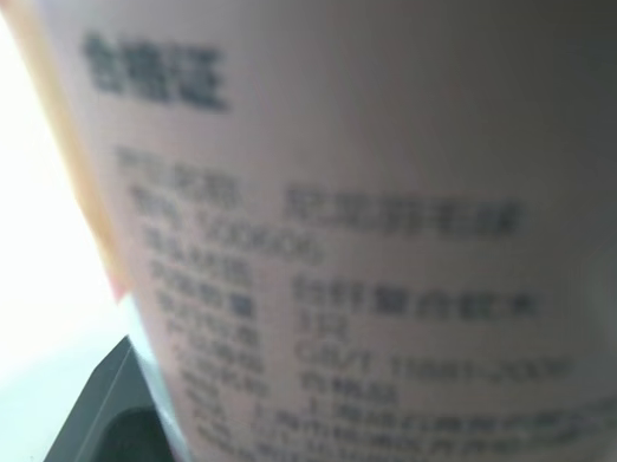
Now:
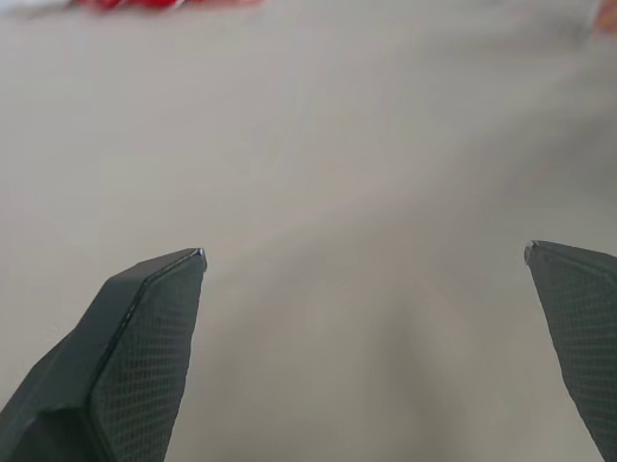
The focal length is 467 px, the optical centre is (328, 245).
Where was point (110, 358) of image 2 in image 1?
on the gripper
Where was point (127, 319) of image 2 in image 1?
on the gripper
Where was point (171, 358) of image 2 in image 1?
on the gripper
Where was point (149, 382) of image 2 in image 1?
on the gripper
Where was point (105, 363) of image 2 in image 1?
on the gripper
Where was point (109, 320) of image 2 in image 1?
on the gripper
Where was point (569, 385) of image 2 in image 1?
on the gripper
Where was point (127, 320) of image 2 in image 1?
on the gripper
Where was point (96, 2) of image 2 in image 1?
out of view
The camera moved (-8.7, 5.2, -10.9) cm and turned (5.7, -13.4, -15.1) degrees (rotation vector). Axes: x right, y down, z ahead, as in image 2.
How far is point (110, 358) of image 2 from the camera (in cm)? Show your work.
Same point in image 1: it moves with the camera, so can't triangulate
Estimated depth ≈ 6.1 cm
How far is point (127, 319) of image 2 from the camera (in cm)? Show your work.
Same point in image 1: it moves with the camera, so can't triangulate
Estimated depth ≈ 6.6 cm
